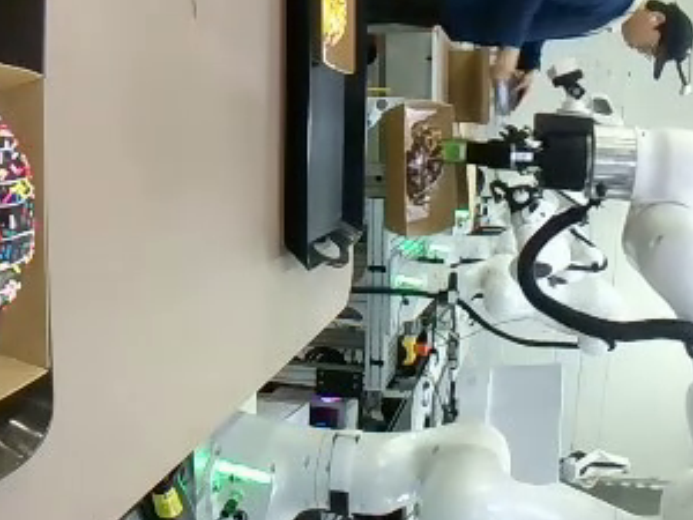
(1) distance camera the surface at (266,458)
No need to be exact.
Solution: 107 cm
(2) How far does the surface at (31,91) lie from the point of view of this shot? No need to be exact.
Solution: 36 cm
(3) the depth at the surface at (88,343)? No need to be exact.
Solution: 49 cm
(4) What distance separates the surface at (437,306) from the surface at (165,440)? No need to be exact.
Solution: 240 cm
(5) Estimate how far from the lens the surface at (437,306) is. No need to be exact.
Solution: 296 cm
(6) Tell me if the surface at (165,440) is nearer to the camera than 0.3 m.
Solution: no
